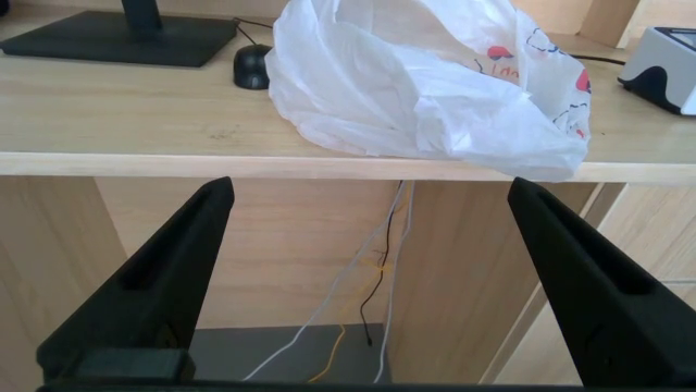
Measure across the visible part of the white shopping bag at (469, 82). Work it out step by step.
Real span ≈ 29.7 cm
Endpoints: (268, 53), (590, 100)
Apparent span = sqrt((590 - 268)^2 + (100 - 53)^2) = 325 px
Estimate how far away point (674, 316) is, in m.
0.074
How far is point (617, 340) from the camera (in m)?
0.077
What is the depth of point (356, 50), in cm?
22.2
